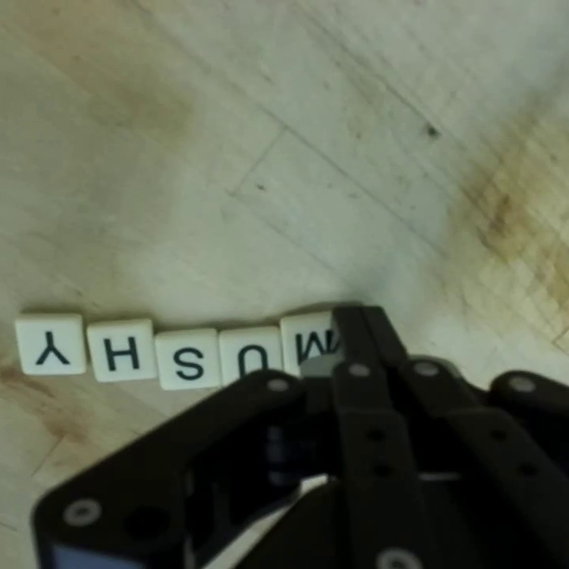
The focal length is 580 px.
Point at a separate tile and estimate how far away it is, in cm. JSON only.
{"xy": [248, 344], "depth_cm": 17.1}
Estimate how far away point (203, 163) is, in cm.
15.3
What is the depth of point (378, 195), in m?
0.16
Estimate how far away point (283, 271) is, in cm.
16.7
